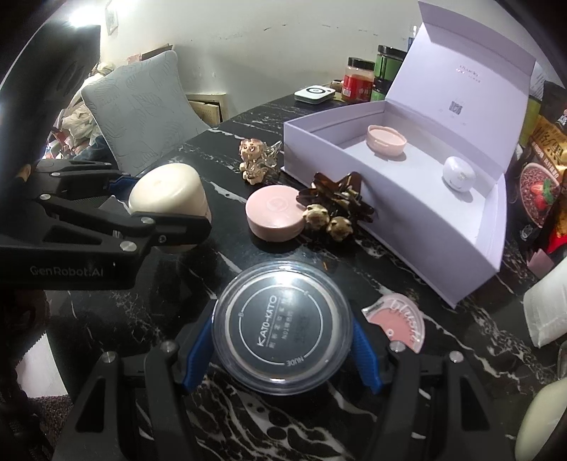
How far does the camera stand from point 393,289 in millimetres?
151

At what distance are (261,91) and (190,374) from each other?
829 mm

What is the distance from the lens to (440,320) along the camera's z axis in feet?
0.435

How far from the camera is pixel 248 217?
16.9 centimetres

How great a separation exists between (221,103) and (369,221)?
0.918 meters

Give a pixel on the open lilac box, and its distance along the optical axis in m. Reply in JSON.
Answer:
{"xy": [407, 219], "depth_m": 0.141}

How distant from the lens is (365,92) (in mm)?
351

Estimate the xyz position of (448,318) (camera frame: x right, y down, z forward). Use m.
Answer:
(0.136, 0.060, 0.132)

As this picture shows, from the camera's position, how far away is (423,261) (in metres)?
0.146

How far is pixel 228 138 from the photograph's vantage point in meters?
0.290

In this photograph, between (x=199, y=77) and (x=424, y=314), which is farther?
(x=199, y=77)

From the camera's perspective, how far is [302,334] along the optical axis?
9.0cm

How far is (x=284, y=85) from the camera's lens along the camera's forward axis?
573 millimetres

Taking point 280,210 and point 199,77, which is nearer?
point 280,210

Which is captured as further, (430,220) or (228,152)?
(228,152)

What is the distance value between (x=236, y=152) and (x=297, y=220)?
0.529 ft

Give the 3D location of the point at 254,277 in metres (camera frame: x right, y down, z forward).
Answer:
(-0.013, 0.015, 0.105)

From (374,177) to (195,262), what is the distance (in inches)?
6.12
